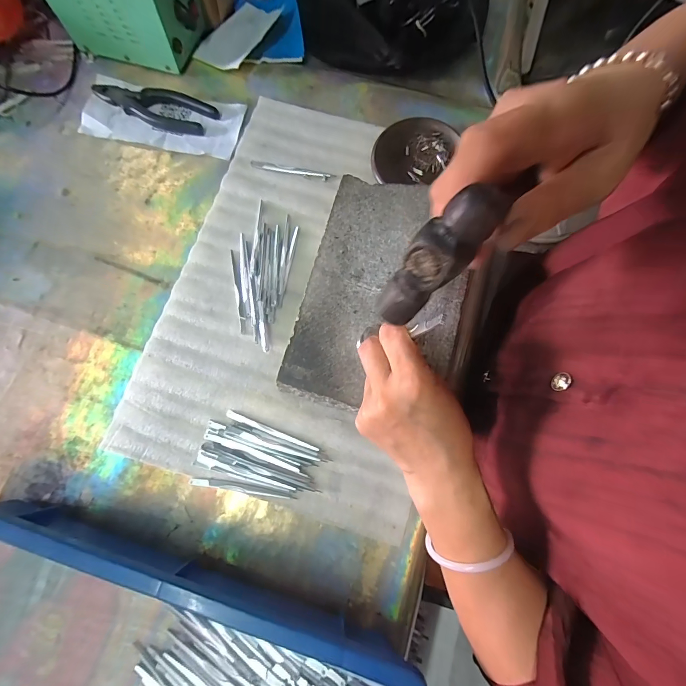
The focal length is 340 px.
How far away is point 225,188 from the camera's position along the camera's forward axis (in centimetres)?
41.4

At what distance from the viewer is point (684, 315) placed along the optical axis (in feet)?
0.604

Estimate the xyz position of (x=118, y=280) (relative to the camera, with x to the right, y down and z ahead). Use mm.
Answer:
(-265, -74, 396)

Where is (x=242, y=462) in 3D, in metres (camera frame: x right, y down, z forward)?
(-0.102, 0.121, 0.340)

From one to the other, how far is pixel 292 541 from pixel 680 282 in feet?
1.193

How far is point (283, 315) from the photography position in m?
0.378

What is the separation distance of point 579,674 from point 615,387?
19.6 centimetres

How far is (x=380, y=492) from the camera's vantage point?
33.8 cm

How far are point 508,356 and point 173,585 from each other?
0.333m

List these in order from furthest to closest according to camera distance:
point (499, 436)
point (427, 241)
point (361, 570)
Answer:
point (361, 570) → point (499, 436) → point (427, 241)

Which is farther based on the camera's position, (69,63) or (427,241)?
(69,63)

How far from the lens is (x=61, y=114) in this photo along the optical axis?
449 mm

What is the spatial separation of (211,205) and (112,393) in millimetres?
248

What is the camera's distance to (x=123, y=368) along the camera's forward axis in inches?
14.63

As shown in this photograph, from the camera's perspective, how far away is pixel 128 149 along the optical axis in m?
0.435

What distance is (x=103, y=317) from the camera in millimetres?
385

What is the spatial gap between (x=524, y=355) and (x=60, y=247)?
528mm

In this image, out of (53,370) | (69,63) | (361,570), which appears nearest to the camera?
(361,570)

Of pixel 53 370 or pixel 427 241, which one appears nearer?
pixel 427 241

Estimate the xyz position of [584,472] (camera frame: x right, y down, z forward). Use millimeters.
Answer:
(151, 81, 210)

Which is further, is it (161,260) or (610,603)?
(161,260)

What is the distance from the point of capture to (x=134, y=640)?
12.17 inches

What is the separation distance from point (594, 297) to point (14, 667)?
0.575 meters
